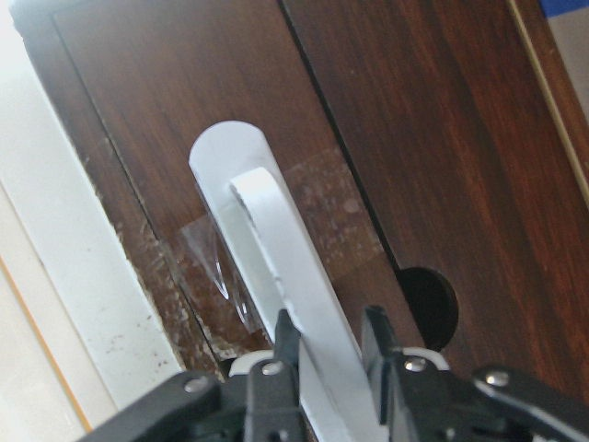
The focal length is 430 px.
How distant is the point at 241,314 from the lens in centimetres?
16.3

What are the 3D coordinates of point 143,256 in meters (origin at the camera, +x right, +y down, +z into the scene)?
(-0.058, 0.014, 0.157)

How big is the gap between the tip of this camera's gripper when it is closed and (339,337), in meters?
0.026

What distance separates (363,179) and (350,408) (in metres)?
0.087

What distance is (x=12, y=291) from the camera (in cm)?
15.4

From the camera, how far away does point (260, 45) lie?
0.167 meters

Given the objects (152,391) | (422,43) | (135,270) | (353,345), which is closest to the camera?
(152,391)

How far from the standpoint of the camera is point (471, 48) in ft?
0.612

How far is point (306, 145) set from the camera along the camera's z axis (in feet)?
0.558

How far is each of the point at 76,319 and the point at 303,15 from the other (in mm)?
145

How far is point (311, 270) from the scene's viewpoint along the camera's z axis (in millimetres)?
132

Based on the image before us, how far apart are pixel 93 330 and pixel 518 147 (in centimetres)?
19.0

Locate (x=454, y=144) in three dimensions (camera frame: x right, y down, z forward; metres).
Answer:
(0.065, -0.032, 0.184)

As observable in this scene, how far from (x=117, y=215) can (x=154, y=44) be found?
0.064m

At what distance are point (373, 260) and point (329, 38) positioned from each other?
0.091m

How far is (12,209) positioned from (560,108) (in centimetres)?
22.8

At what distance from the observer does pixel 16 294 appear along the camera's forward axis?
0.154 m

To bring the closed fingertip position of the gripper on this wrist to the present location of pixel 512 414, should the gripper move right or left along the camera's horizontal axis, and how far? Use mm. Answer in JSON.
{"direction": "right", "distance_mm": 35}

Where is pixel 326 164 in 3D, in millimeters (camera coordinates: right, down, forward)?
(10, -22, 172)

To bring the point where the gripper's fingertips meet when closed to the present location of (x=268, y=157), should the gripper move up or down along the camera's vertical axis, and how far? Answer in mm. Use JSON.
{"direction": "up", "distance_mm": 62}

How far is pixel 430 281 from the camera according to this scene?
0.181 metres

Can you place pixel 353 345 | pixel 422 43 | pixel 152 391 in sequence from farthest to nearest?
pixel 422 43 > pixel 353 345 > pixel 152 391

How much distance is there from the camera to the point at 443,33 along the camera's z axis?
18.4 cm

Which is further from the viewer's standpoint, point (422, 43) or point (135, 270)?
point (422, 43)

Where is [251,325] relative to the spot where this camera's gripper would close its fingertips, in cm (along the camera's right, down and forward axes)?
(-3.1, 0.2, 0.5)

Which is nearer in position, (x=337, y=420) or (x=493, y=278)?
(x=337, y=420)

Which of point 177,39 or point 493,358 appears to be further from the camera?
point 493,358
